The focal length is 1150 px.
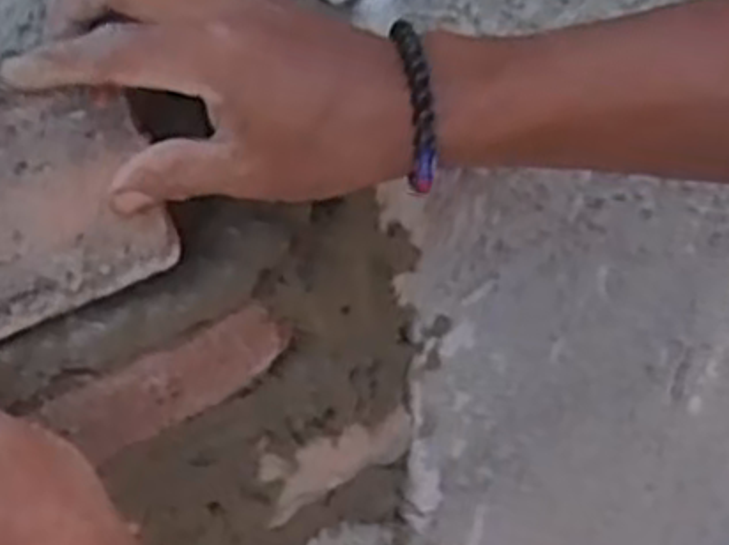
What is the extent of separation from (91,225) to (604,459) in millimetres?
542

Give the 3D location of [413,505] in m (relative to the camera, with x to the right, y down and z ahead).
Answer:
(0.031, 0.151, 0.745)

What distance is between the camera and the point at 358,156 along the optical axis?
42.3 centimetres

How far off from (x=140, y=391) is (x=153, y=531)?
11.1 centimetres

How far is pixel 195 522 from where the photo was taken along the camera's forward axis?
0.61m

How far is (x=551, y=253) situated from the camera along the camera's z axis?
650 millimetres

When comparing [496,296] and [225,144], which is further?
[496,296]

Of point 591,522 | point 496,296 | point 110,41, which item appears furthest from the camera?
point 591,522

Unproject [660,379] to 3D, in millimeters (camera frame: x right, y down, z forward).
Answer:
(212, 77, 841)

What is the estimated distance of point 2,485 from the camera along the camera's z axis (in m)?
0.40

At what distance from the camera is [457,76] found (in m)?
0.43

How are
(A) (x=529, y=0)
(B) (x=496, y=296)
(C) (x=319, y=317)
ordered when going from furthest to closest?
(B) (x=496, y=296), (C) (x=319, y=317), (A) (x=529, y=0)

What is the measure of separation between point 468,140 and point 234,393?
0.693 ft

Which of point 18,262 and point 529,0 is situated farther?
point 529,0

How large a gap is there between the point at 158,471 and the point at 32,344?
128 millimetres

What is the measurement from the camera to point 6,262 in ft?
1.44

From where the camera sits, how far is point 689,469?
1.02m

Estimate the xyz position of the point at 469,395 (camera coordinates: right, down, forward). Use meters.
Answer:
(0.062, 0.074, 0.690)

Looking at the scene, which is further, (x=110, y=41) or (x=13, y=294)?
(x=13, y=294)

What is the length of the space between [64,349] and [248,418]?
0.443 ft

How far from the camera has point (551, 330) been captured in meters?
0.70

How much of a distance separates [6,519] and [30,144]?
13.6cm

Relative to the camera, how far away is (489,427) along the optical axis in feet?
2.38
